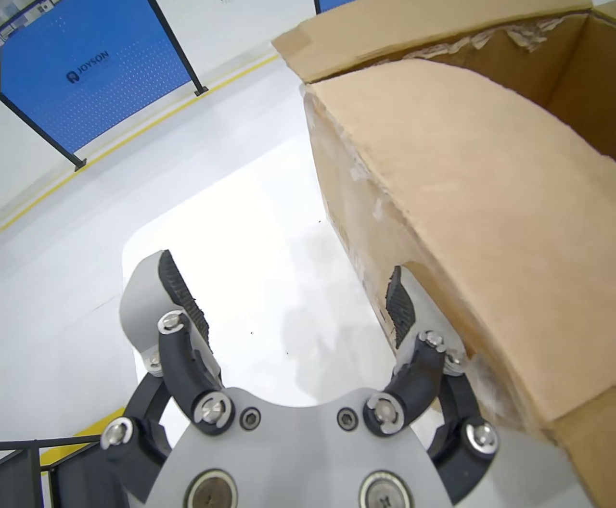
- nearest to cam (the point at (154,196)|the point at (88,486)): point at (88,486)
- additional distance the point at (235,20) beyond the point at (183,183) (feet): 1.2
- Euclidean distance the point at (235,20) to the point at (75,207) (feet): 7.1
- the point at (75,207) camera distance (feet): 5.9
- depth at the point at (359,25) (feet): 0.6
